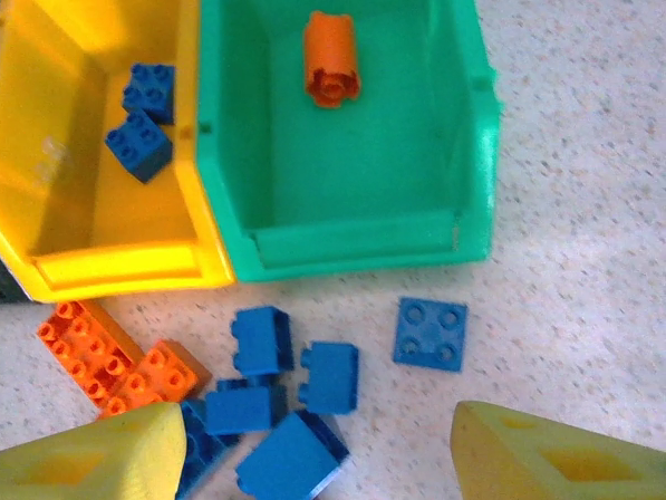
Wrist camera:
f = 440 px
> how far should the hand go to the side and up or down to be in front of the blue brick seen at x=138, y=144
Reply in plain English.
To line the gripper up with the blue brick seen at x=138, y=144, it should move 0.106 m to the left and 0.020 m up.
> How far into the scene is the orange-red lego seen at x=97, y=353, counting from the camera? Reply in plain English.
The orange-red lego seen at x=97, y=353 appears at a camera distance of 0.235 m.
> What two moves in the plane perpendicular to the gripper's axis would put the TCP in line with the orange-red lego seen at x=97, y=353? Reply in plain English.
The in-plane displacement from the gripper axis to the orange-red lego seen at x=97, y=353 amounts to 0.117 m to the left and 0.075 m down.
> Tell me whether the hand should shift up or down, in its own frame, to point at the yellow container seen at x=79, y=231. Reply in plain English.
In the gripper frame, pointing straight at the yellow container seen at x=79, y=231 requires the gripper to move down.
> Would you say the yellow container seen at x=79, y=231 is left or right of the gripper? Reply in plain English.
In the photo, the yellow container seen at x=79, y=231 is found to the left of the gripper.
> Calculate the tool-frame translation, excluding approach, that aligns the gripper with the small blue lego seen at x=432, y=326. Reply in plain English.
Aligning the claw with the small blue lego seen at x=432, y=326 in the gripper's frame takes 0.054 m to the right and 0.043 m down.
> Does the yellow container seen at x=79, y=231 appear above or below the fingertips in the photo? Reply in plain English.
In the photo, the yellow container seen at x=79, y=231 is above the fingertips.
